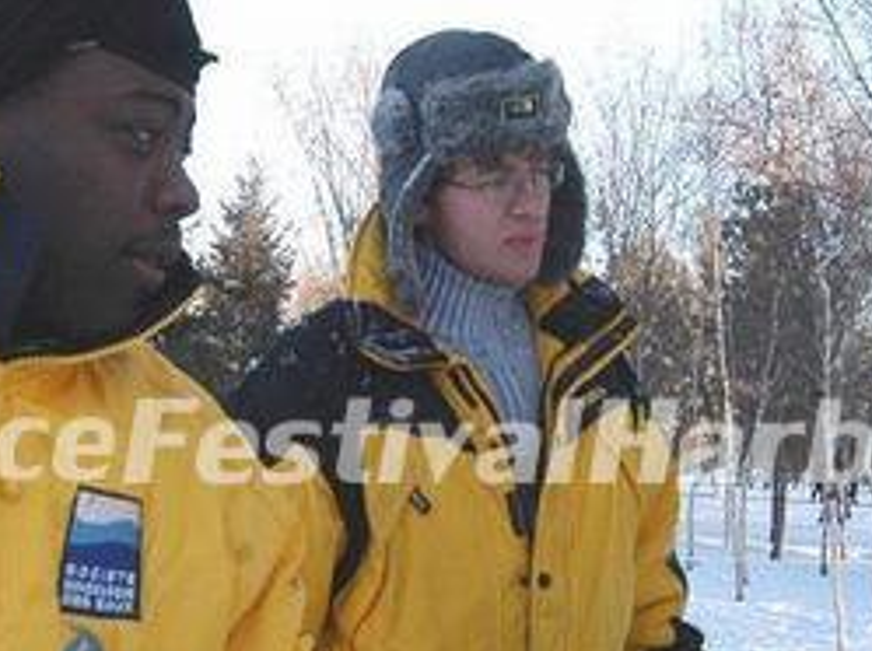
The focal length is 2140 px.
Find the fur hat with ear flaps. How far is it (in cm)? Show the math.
Position in the image: (471, 124)
Edge pixels: (432, 36), (541, 278)
Apparent size = √((541 − 432)² + (278 − 36)²) = 265 px
Real size ≈ 26.9 cm
Distance = focal length × real size ÷ apparent size = 2140 × 26.9 ÷ 265 = 217.2 cm
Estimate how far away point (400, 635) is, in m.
2.047
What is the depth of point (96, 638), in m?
1.459
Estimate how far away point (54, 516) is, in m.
1.454
